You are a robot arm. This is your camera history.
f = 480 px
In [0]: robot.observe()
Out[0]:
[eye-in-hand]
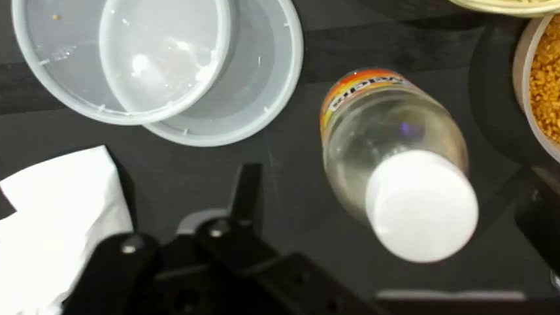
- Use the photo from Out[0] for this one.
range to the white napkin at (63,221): 31 centimeters
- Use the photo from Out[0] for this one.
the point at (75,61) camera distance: 28 centimeters
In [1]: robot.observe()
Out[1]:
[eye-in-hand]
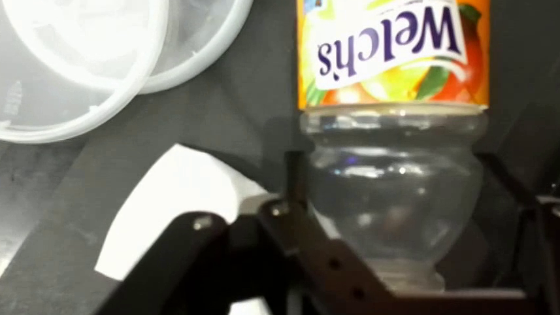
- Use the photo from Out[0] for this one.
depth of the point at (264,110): 29 centimeters
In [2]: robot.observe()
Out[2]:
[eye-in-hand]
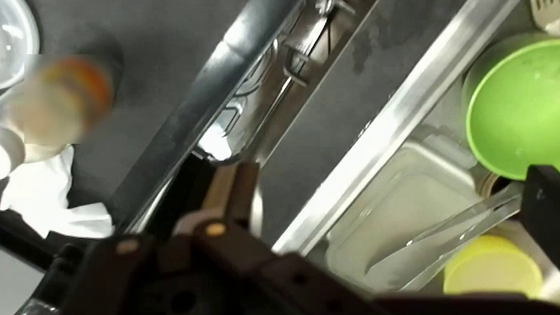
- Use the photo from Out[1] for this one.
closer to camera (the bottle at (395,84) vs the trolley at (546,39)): the bottle
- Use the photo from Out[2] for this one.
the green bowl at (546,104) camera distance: 47 centimeters
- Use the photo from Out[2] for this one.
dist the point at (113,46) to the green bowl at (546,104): 43 centimeters
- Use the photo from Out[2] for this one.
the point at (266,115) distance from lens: 49 centimeters
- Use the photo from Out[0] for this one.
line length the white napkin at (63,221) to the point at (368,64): 21 centimeters
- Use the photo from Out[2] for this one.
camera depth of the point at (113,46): 44 centimeters
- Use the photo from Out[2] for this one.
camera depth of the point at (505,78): 47 centimeters
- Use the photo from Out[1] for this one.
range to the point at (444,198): 14 centimeters
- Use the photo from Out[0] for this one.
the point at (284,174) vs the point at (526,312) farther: the point at (284,174)
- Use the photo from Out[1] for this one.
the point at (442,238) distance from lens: 15 centimeters
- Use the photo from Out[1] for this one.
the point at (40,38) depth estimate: 23 centimeters
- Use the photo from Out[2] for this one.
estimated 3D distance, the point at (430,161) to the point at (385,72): 20 centimeters
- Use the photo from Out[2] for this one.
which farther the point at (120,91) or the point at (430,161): the point at (430,161)
